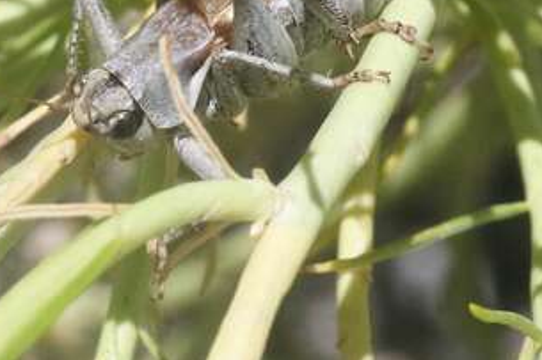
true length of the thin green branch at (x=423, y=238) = 17 mm
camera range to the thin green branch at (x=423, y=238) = 153 mm
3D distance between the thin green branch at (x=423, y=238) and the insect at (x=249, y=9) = 26 mm
